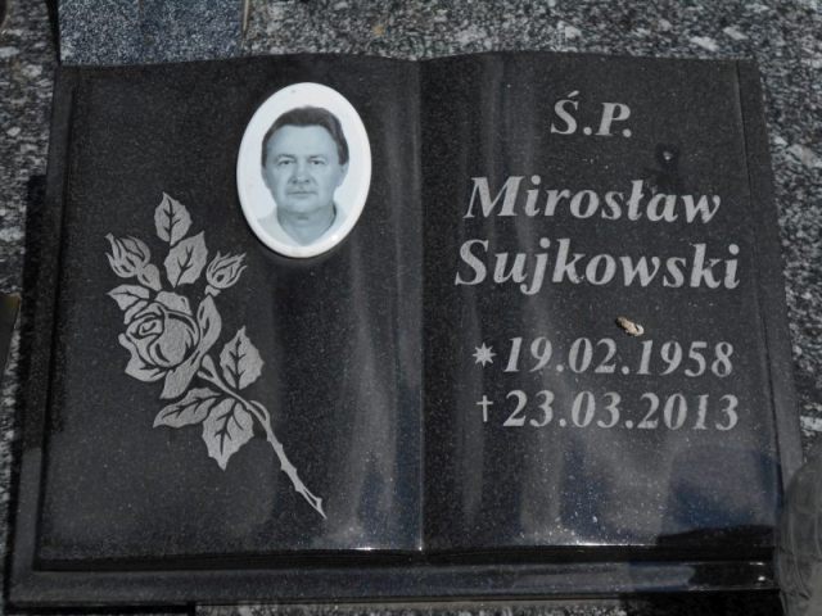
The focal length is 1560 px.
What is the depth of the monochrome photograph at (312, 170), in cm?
117.0
